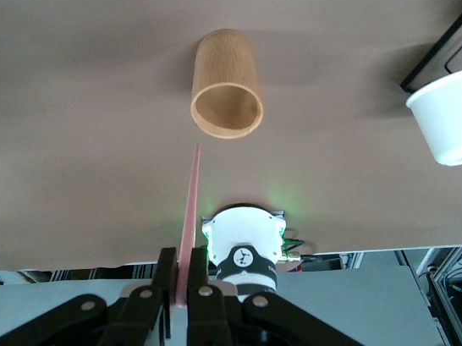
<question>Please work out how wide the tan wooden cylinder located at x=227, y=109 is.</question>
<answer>Just about 0.074 m.</answer>
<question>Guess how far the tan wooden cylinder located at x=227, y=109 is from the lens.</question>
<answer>It's roughly 0.424 m from the lens.</answer>
